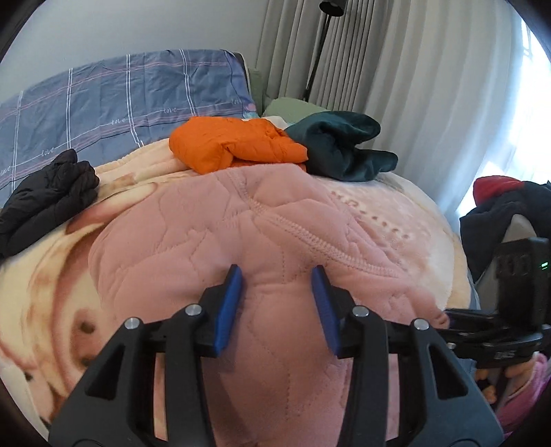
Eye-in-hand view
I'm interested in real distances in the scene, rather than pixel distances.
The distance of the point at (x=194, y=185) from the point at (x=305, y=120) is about 15.5 in.
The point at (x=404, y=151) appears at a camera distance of 35.9 in.
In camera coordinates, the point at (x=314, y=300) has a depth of 4.3 in.
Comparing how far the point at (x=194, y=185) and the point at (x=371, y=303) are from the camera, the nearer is the point at (x=371, y=303).
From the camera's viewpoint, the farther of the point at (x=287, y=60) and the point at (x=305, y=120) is the point at (x=287, y=60).
